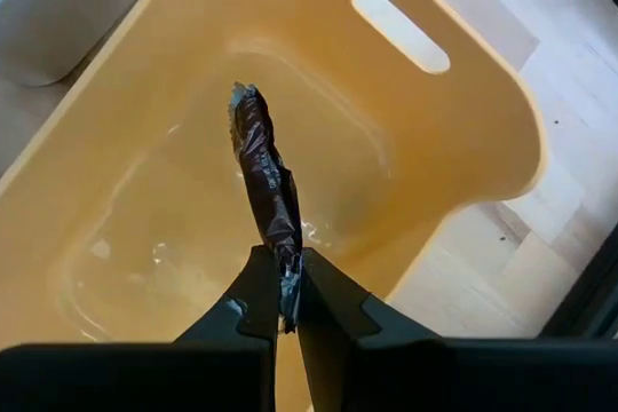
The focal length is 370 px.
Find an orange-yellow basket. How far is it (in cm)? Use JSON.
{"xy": [465, 126], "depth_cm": 15.0}
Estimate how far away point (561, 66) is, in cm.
22.0
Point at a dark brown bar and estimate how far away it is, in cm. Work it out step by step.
Pixel: (268, 188)
Edges: (251, 210), (297, 198)
Size in pixels = √((297 − 251)² + (210 − 198)²) = 48 px
True size ≈ 1.4 cm
Distance from the camera = focal length × true size ÷ size in pixels = 370 × 1.4 ÷ 48 = 10.8 cm
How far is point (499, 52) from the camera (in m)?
0.214
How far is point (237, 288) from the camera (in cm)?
7.8
